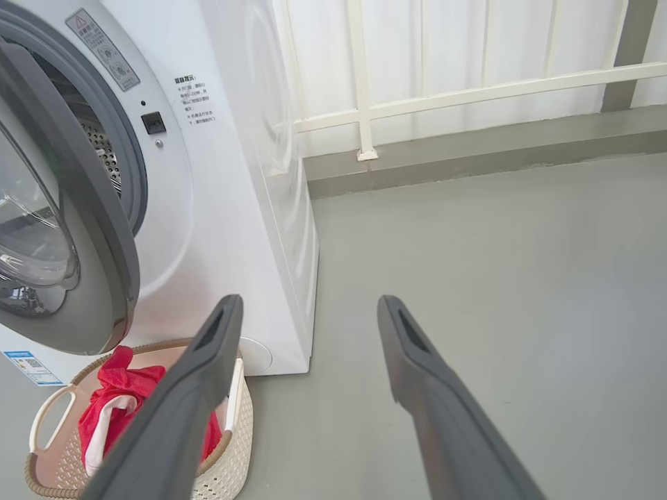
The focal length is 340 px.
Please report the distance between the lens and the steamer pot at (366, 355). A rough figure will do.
I can't tell, because I don't see any steamer pot.
Find a big white washing machine. Give the pixel, then the depth in metres.
(244, 208), 0.40 meters
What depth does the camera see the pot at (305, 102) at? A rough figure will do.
I don't see the pot anywhere in the frame.
